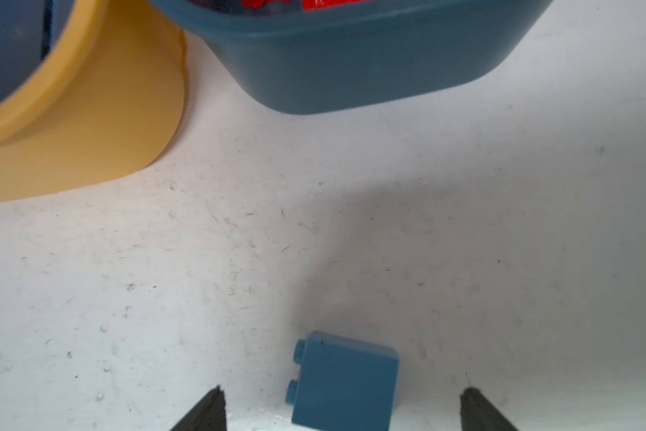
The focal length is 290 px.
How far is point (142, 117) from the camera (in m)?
0.110
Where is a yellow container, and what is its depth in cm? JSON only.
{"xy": [86, 122], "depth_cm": 9.5}
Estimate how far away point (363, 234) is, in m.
0.136
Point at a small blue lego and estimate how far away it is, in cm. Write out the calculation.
Pixel: (341, 396)
Opposite edges: (299, 377), (393, 398)
Apparent span = sqrt((393 - 299)^2 + (398 - 377)^2) = 96 px
Actual span: about 3.8 cm
Depth = focal length * actual span / apparent span = 290 * 3.8 / 96 = 11.5 cm
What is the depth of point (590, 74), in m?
0.139
